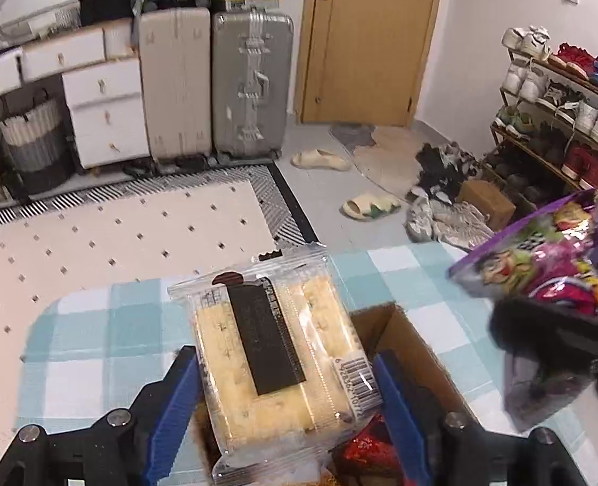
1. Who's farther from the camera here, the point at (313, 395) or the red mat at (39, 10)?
No red mat in view, so I can't say.
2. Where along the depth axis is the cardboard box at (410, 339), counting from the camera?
About 10.8 in
